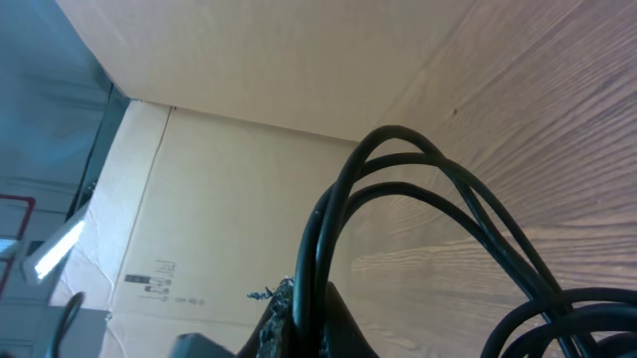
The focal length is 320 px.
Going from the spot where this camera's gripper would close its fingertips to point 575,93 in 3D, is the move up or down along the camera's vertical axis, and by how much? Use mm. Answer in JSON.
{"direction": "up", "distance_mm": 117}

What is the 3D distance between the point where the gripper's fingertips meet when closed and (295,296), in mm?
18

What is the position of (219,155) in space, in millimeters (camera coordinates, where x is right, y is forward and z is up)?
(-315, 1058, 71)

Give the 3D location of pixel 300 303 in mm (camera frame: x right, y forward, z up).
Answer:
(-4, 76, -30)

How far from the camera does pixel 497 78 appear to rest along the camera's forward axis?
0.435 m

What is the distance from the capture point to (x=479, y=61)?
1.572ft

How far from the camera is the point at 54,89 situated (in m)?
3.128

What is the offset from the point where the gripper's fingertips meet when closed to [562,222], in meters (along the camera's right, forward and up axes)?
(0.239, 0.214, -0.009)

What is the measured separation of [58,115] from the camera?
307.6cm

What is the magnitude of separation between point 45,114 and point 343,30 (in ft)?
11.789

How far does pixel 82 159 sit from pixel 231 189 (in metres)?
2.792

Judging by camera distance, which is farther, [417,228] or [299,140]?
[299,140]

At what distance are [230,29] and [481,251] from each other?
1.909 feet

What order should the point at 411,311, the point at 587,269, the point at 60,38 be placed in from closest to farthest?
1. the point at 587,269
2. the point at 411,311
3. the point at 60,38

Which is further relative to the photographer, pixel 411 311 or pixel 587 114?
pixel 411 311

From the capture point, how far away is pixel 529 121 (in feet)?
1.210

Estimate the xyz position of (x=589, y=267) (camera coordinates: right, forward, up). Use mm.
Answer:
(238, 278, -78)

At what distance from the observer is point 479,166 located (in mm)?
448

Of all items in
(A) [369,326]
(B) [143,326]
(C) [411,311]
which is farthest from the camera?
(B) [143,326]

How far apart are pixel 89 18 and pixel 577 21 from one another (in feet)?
2.669

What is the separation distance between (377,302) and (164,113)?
878mm

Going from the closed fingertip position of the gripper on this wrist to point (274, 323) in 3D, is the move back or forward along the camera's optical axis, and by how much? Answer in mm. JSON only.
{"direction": "back", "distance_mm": 28}

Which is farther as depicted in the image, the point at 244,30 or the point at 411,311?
the point at 244,30

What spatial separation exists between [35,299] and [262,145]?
2722 millimetres

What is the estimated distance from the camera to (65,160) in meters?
2.991

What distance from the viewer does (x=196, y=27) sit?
63.4 cm

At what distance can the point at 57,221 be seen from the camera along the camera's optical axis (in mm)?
2830
